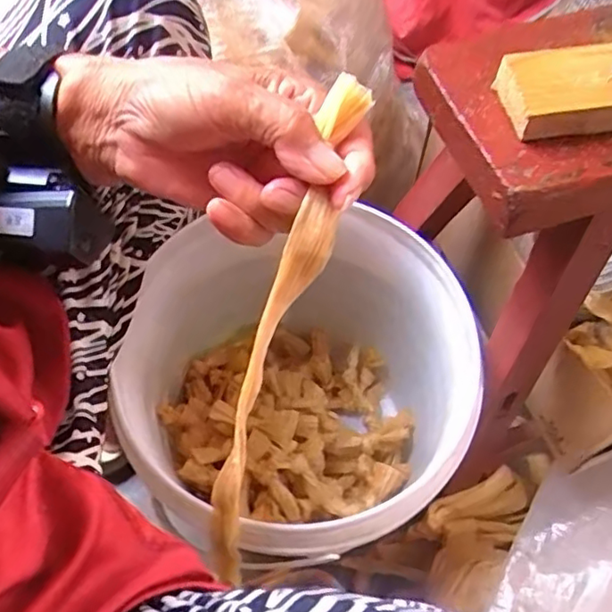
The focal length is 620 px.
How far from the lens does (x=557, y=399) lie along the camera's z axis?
0.480 meters

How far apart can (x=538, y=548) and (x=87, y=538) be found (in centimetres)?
36.1

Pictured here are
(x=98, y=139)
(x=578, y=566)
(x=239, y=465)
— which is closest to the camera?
(x=98, y=139)

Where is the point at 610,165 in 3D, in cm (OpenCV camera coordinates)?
(15.1, -6.9, 30.5)

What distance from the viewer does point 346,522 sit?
14.66 inches

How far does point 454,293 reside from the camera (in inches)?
17.84

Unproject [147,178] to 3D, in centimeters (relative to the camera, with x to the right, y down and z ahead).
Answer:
(-7.3, -5.9, 28.4)

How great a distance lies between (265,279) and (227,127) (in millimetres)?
305

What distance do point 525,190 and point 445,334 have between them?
0.664ft

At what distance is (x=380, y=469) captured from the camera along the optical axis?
56.9 cm

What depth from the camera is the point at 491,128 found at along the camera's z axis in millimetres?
334

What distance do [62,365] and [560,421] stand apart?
1.218 ft

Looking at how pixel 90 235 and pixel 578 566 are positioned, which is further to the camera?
pixel 578 566

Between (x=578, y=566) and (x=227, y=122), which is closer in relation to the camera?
(x=227, y=122)

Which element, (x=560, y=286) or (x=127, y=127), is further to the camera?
(x=560, y=286)

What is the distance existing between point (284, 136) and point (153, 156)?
64 mm

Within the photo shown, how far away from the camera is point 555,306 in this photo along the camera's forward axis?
39.1cm

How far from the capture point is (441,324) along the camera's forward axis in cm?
48.7

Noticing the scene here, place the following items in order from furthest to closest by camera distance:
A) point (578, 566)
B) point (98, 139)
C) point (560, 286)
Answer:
1. point (578, 566)
2. point (560, 286)
3. point (98, 139)

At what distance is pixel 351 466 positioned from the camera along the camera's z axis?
58.8 centimetres

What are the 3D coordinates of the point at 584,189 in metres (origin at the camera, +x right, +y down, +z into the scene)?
(0.137, -0.057, 0.303)

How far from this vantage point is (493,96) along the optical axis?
32.8 centimetres

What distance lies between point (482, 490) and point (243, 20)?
1.476ft
